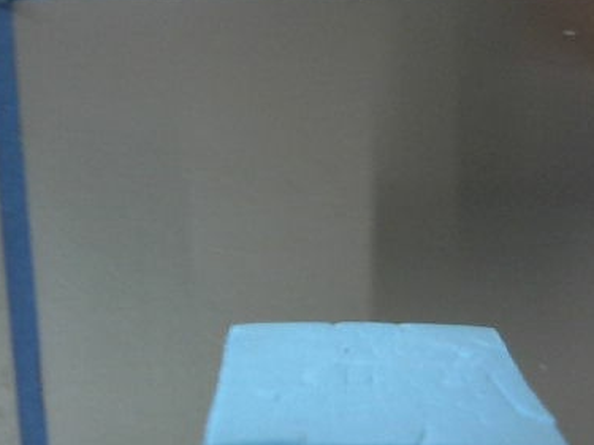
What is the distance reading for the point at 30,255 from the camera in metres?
0.26

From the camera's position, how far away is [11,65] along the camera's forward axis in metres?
0.25

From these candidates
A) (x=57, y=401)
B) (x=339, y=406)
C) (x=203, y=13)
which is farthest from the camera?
(x=57, y=401)

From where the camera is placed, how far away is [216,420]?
0.424 feet

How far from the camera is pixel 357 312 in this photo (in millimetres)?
256

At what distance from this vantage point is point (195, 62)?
24.6 centimetres

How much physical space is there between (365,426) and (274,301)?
0.428 feet

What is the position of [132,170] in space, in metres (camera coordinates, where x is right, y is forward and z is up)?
(-0.056, 0.252, 0.018)

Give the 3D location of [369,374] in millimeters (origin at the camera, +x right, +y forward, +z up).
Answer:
(15, 147, -30)

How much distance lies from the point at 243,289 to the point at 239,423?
0.424 feet

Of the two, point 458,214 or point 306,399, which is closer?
point 306,399

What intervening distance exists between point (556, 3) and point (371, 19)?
0.06 metres

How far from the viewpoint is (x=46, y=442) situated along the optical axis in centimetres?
26.7

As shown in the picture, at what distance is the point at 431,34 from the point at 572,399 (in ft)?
0.45

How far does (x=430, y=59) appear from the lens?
0.24 m

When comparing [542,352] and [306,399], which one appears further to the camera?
[542,352]

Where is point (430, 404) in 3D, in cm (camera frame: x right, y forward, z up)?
(2.5, 13.5, -3.4)

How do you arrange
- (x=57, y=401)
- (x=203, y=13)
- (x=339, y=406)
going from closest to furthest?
(x=339, y=406), (x=203, y=13), (x=57, y=401)

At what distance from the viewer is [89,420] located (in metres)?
0.27

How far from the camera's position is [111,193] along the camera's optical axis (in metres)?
0.25

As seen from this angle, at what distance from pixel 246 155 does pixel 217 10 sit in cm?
4.8

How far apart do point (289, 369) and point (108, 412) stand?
138mm

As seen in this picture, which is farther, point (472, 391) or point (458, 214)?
point (458, 214)
